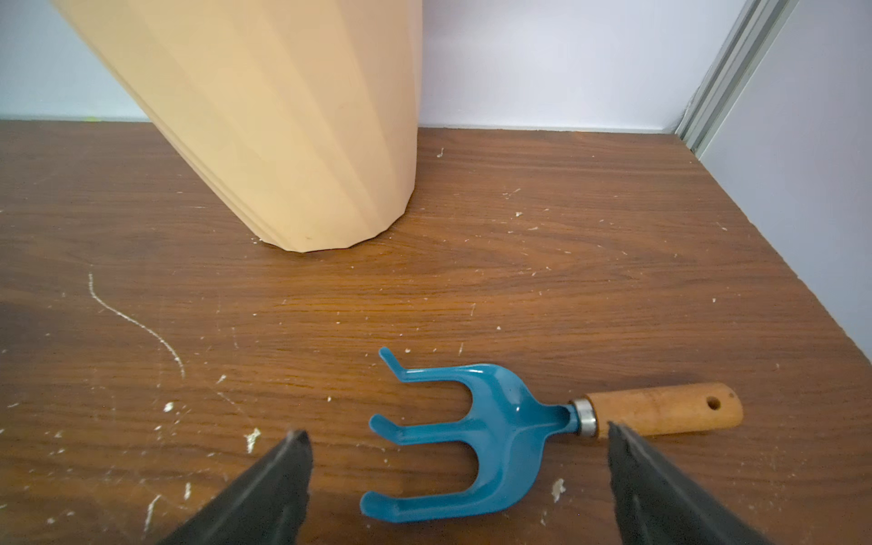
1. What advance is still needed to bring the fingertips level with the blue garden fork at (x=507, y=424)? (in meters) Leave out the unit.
0.055
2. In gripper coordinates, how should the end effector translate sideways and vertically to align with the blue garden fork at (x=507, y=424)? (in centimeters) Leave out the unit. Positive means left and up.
(-3.0, -5.7)
